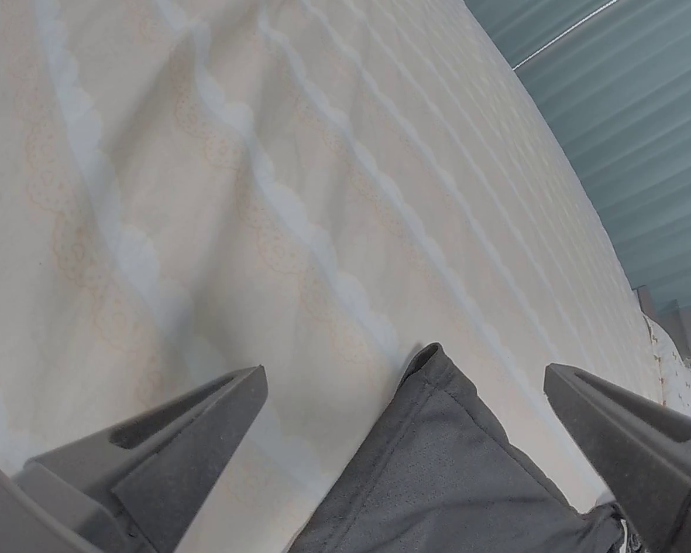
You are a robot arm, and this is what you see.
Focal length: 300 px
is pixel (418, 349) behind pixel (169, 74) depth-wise Yes
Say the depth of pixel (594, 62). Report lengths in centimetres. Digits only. 76.1
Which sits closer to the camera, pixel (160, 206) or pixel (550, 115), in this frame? pixel (160, 206)
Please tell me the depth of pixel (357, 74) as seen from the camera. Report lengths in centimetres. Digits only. 22.5
